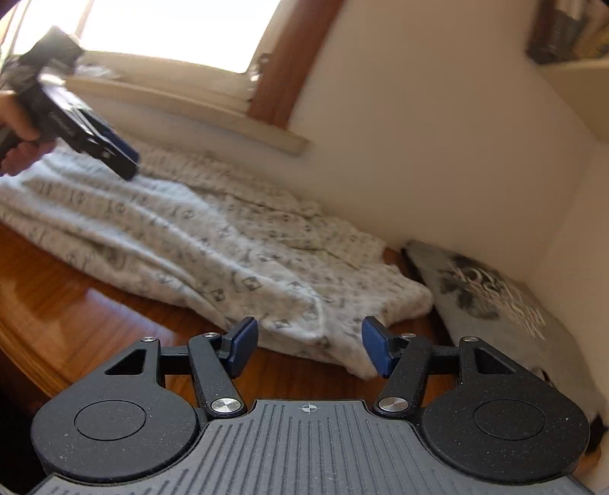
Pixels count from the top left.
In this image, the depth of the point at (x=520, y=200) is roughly 42.6 centimeters.
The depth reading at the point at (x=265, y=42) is 40.9 centimeters.
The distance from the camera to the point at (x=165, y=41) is 42.2 centimeters.
